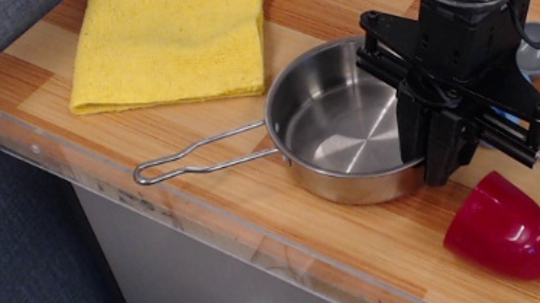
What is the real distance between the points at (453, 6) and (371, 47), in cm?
7.9
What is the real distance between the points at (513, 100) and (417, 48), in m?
0.047
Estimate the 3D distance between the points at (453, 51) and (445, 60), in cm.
0.8
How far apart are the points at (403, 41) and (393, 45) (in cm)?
0.5
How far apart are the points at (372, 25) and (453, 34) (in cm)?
5.4
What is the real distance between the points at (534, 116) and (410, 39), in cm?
7.0
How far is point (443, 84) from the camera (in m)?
0.379
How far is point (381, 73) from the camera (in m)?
0.415
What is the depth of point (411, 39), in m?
0.398
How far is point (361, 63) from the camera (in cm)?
42.1
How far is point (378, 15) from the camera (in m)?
0.411
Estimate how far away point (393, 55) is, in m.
0.417
